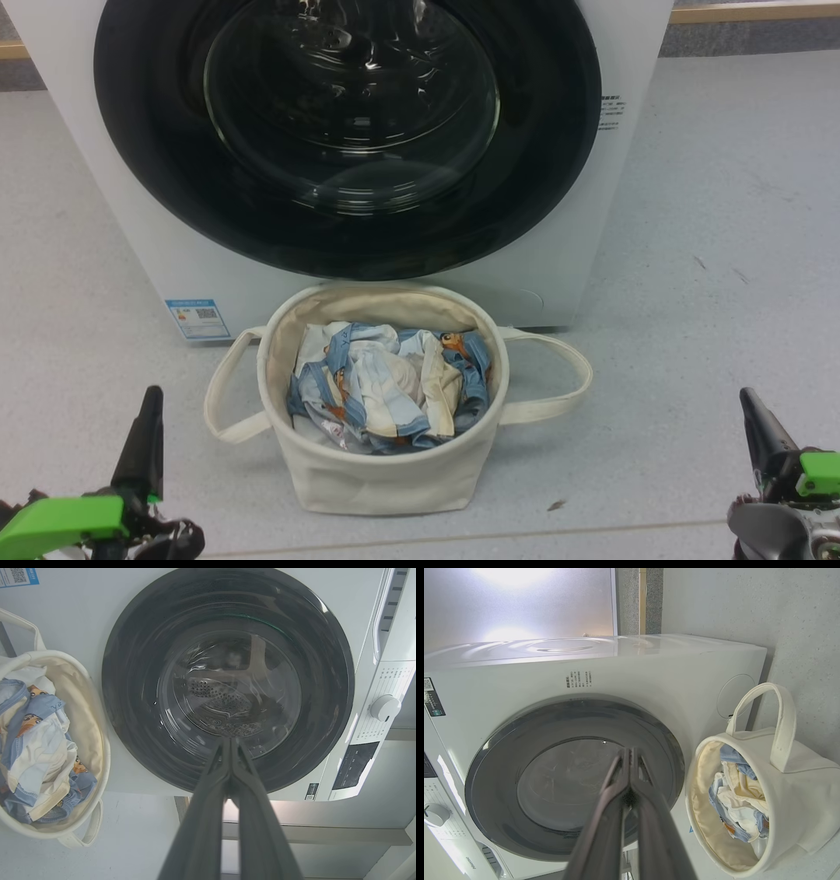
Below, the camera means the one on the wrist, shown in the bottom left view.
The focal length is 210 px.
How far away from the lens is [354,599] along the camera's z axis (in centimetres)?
30.6

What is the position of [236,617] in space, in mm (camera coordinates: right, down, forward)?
(48, -185, 363)

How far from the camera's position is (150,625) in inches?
14.50

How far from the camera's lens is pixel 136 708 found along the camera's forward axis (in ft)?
1.516

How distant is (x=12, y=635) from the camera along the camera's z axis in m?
0.449

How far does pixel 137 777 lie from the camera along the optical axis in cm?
64.2

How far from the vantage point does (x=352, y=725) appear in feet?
1.444

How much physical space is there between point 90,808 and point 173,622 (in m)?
0.380

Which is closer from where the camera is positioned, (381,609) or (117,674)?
(381,609)

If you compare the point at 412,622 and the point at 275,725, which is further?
the point at 275,725

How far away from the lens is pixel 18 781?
1.108 ft

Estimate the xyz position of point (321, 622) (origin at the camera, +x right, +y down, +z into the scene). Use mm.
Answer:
(178, -160, 313)

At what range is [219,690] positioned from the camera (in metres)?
0.474

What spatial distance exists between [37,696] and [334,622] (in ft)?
1.613

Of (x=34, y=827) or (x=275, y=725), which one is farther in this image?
(x=275, y=725)

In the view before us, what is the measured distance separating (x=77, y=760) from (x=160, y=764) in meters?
0.164

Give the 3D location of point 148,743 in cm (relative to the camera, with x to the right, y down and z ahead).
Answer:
(-13.3, 4.3, 50.3)

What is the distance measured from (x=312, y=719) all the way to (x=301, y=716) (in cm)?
2.5

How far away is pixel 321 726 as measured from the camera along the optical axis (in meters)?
0.419

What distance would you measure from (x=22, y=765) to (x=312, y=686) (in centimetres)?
50.2

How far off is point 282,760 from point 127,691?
0.364 metres
